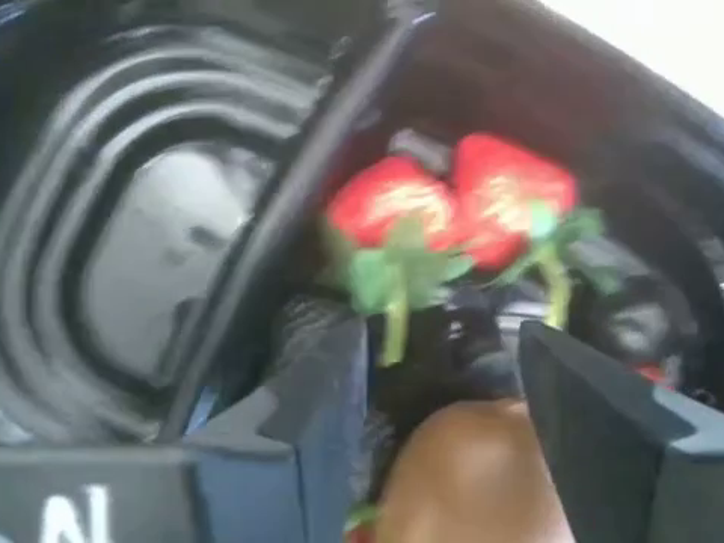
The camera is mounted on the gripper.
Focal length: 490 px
**Question:** Report the point-to-point distance between pixel (109, 208) and pixel (332, 498). I need it in cm.
**Answer:** That's roughly 10 centimetres.

**Question:** What's the depth to pixel (611, 498)? I need it in cm.
**Answer:** Looks like 7 centimetres.

**Question:** Which of these two is further from the camera: pixel (477, 501), pixel (540, 193)?
**Answer:** Farther: pixel (540, 193)

**Question:** What distance separates pixel (300, 439) from the camera? I need it in cm.
**Answer:** 6 centimetres from the camera.

**Question:** Pixel (300, 439) and pixel (540, 193): distance? I need it in cm.
**Answer:** My estimate is 8 centimetres.

**Question:** Find the difference in distance from the camera, pixel (109, 208) versus pixel (319, 373). I need it in cm.
**Answer:** Pixel (109, 208) sits 6 centimetres further back.

